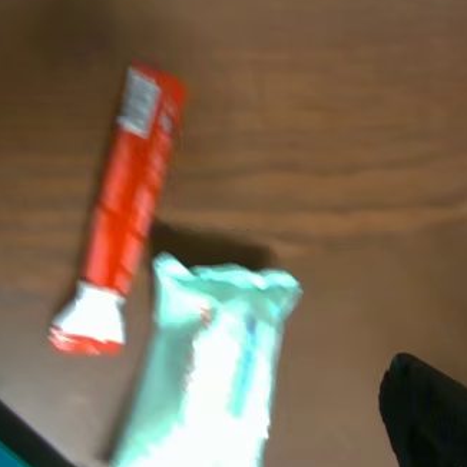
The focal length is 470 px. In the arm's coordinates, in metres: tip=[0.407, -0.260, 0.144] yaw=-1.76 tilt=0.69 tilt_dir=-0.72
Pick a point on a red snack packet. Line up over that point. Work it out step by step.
Red snack packet: at (86, 328)
Spot straight below the gripper: (66, 316)
Gap right in the image ≈ 0.009 m
Gap up in the image ≈ -0.005 m
Image right, in the arm's axes = (cos(yaw), sin(yaw)) = (cos(-1.76), sin(-1.76)) = (-0.188, -0.982)
Image up, in the arm's axes = (-sin(yaw), cos(yaw)) = (0.982, -0.188)
Move = gap right × image right + gap up × image up = 0.009 × (-0.188, -0.982) + (-0.005) × (0.982, -0.188) = (-0.007, -0.008) m
Target = tip + move = (0.407, -0.260) + (-0.007, -0.008) = (0.400, -0.268) m
Length of the move = √((-0.007)² + (-0.008)²) = 0.011 m
Lined up before moving (within 0.02 m)? 0.011 < 0.02, so yes
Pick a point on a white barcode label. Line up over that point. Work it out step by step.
White barcode label: at (141, 92)
Spot straight below the gripper: (66, 316)
Gap right in the image ≈ 0.034 m
Gap up in the image ≈ 0.116 m
Image right, in the arm's axes = (cos(yaw), sin(yaw)) = (cos(-1.76), sin(-1.76)) = (-0.188, -0.982)
Image up, in the arm's axes = (-sin(yaw), cos(yaw)) = (0.982, -0.188)
Move = gap right × image right + gap up × image up = 0.034 × (-0.188, -0.982) + 0.116 × (0.982, -0.188) = (0.108, -0.055) m
Target = tip + move = (0.407, -0.260) + (0.108, -0.055) = (0.515, -0.315) m
Length of the move = √(0.108² + (-0.055)²) = 0.121 m
Lined up before moving (within 0.02 m)? 0.121 ≥ 0.02, so no
